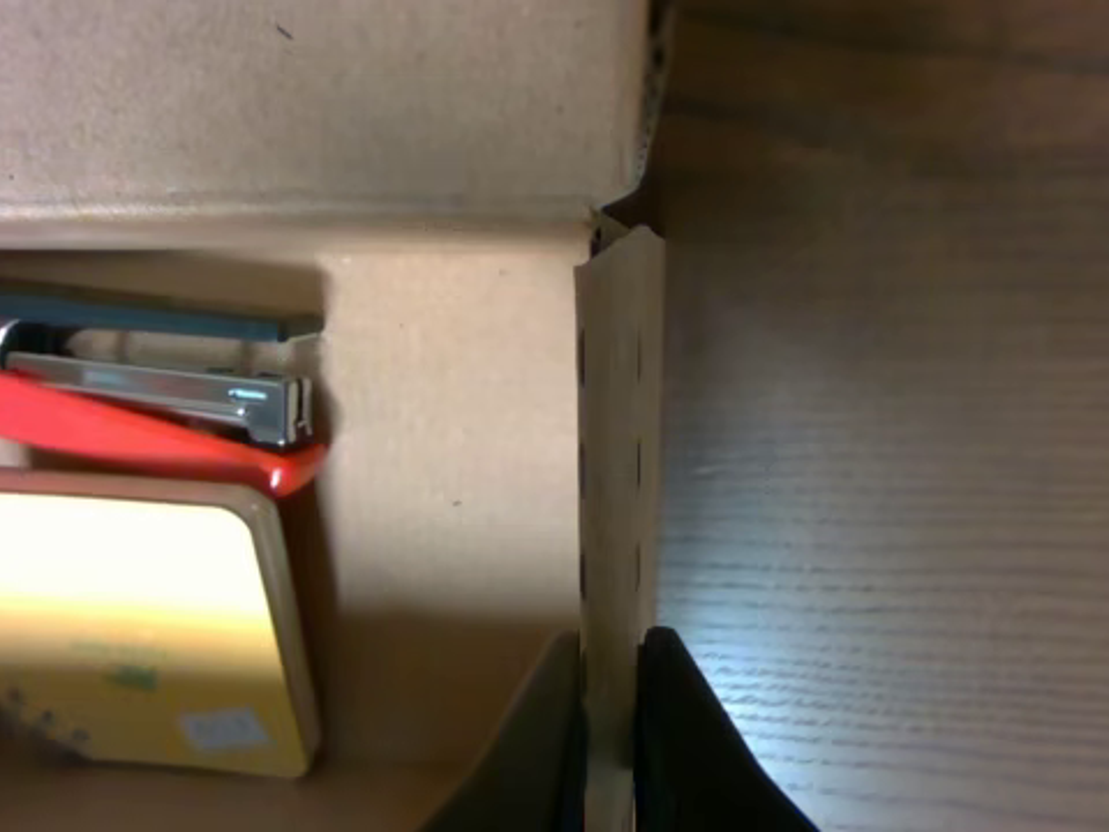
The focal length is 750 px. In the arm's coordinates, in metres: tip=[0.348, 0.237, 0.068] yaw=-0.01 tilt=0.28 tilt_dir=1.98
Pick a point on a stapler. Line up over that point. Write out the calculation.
Stapler: pixel (1, 322)
Spot straight below the gripper: (645, 504)
Offset right in the picture ≈ -0.127 m
Offset up in the picture ≈ 0.042 m
Picture right, in the arm's axes = (cos(yaw), sin(yaw)) = (cos(-0.01), sin(-0.01)) = (1.000, -0.010)
Picture up, in the arm's axes = (-sin(yaw), cos(yaw)) = (0.010, 1.000)
Move = offset right × picture right + offset up × picture up = -0.127 × (1.000, -0.010) + 0.042 × (0.010, 1.000) = (-0.127, 0.043) m
Target = tip + move = (0.348, 0.237) + (-0.127, 0.043) = (0.221, 0.280) m
Distance to move = √((-0.127)² + 0.043²) = 0.134 m
Lined up before the move (within 0.02 m)? 0.134 ≥ 0.02, so no
